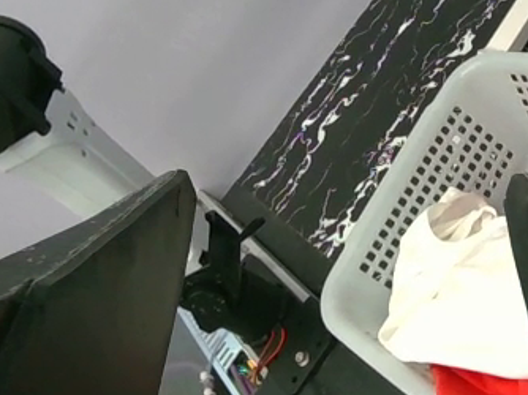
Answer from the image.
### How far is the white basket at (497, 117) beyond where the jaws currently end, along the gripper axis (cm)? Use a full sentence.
Only counting the approach direction, the white basket at (497, 117) is forward of the fingertip plane by 26.3cm.

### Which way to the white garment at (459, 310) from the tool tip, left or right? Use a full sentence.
Measured against the claw, the white garment at (459, 310) lies right.

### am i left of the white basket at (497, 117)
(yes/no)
Yes

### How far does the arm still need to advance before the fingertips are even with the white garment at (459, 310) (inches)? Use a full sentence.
The approach depth from the fingertips to the white garment at (459, 310) is about 2.7in.

